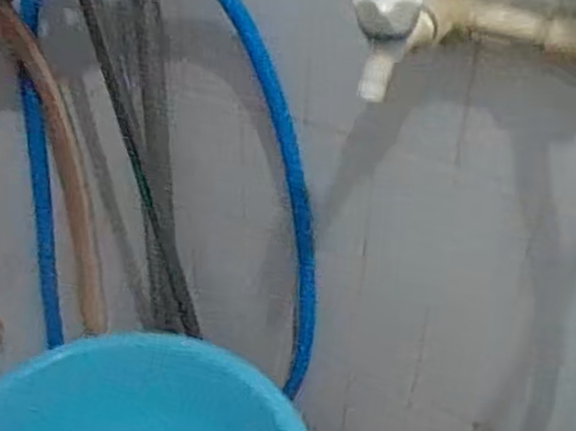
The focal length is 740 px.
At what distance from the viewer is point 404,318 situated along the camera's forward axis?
80.9 cm

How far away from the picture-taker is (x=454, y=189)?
2.270 ft

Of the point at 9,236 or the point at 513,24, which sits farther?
the point at 9,236

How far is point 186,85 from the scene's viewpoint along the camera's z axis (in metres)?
0.790

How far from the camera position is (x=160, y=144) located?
0.804m

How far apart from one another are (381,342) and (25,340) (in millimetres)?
405

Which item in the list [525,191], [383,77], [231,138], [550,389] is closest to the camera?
[383,77]

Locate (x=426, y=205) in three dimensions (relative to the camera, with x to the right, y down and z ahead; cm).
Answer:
(12.9, -0.9, 72.1)

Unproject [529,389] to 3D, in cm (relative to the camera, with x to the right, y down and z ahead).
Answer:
(23.5, 17.2, 75.5)

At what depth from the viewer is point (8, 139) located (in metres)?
0.691

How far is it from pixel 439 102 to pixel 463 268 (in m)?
0.176

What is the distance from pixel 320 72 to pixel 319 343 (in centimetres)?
34.2

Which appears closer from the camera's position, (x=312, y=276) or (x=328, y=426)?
(x=312, y=276)

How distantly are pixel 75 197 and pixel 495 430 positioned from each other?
20.08 inches

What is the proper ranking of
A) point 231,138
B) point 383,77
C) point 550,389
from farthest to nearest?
point 231,138
point 550,389
point 383,77

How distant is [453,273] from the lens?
29.42 inches

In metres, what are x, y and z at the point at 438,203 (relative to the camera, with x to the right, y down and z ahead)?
(0.138, -0.011, 0.712)

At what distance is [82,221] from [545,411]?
1.660ft

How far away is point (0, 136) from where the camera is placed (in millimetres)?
682

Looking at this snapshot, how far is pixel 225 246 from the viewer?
2.904 feet

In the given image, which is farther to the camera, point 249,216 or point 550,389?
point 249,216

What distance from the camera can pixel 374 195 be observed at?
2.412ft

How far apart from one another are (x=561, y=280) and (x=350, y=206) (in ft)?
0.660
